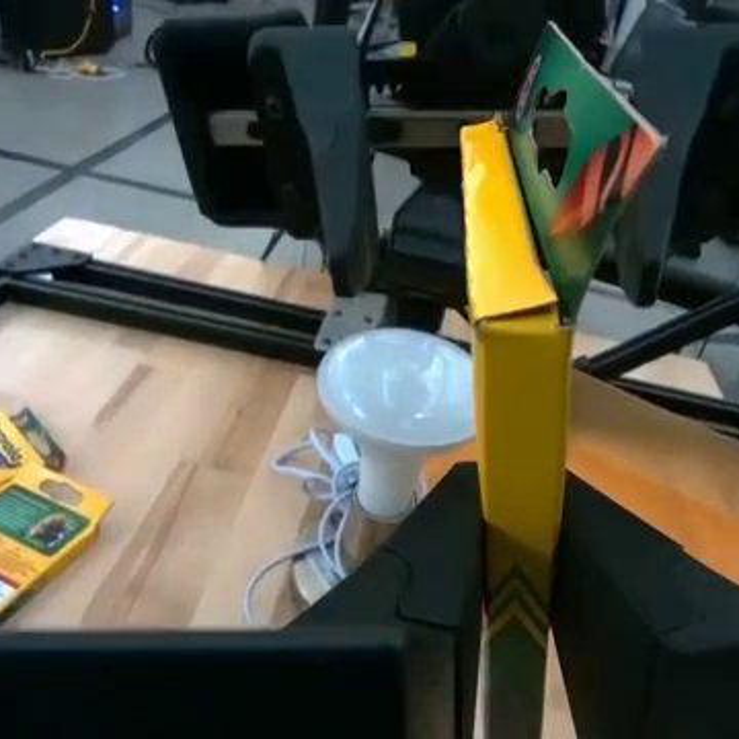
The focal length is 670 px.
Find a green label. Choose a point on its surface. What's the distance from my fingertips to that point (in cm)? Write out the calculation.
Where the fingertips would meet: at (510, 492), depth: about 11.0 cm
Green label: at (21, 514), depth: about 40.8 cm
Forward = object depth - fingertip depth = 40.8 - 11.0 = 29.8 cm
Right of the fingertips: about -27.5 cm
Down from the fingertips: about 6.7 cm
Straight-line distance = sqrt(forward^2 + right^2 + down^2) = sqrt(29.8^2 + (-27.5)^2 + 6.7^2) = 41.1 cm
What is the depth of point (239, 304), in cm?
64.3
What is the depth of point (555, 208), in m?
0.08
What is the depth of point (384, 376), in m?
0.34
